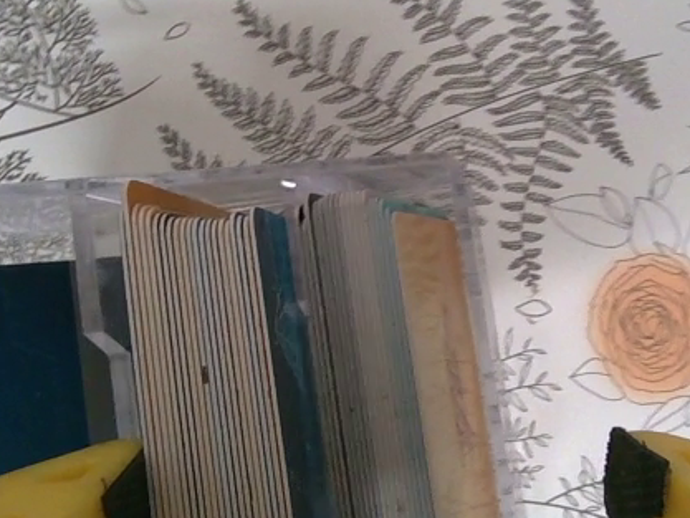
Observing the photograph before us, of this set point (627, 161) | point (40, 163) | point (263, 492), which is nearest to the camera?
point (263, 492)

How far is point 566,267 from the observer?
6.76 inches

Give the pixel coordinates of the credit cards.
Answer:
(293, 386)

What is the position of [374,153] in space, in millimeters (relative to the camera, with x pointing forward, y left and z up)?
(166, -8, 27)

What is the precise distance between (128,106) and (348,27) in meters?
0.06

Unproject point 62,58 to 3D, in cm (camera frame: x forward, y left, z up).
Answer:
(15.7, 6.8, 4.9)

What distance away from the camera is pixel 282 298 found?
0.309 feet

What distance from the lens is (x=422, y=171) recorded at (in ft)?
0.55

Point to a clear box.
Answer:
(343,174)

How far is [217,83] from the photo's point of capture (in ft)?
0.53

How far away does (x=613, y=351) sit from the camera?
0.17m

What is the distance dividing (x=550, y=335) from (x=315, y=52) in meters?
0.10

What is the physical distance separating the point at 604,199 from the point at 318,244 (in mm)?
106

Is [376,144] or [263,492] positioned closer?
[263,492]

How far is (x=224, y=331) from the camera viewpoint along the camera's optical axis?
90 mm

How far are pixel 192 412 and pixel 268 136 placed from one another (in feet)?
0.29

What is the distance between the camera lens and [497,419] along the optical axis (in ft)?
0.55

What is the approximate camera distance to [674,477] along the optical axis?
0.07 meters

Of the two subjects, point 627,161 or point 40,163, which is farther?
point 627,161
